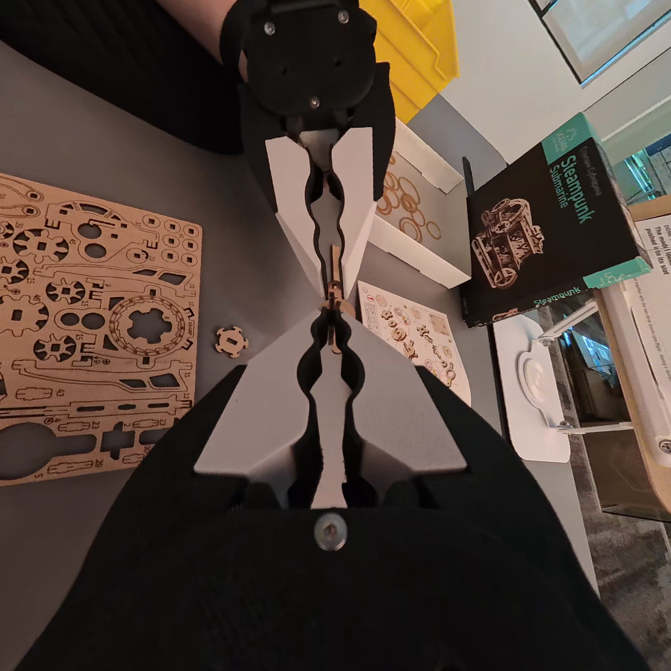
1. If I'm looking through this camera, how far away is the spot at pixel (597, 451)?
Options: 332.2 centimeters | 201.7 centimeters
201.7 centimeters
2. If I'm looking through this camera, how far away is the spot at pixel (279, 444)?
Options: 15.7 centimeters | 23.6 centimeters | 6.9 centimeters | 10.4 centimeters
6.9 centimeters
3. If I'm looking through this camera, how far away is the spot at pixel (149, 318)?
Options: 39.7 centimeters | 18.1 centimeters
18.1 centimeters
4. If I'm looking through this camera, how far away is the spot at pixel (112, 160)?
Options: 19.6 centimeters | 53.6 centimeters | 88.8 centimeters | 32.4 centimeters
19.6 centimeters
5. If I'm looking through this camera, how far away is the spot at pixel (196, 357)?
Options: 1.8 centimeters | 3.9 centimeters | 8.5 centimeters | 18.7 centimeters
18.7 centimeters
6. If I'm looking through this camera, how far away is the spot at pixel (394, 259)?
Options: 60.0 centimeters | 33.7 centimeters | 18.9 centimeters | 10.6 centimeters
33.7 centimeters
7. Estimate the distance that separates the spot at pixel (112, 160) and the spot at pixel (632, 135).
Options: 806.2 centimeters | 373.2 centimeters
373.2 centimeters
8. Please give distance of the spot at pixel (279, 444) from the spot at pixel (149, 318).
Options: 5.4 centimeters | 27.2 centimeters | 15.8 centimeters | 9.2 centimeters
15.8 centimeters
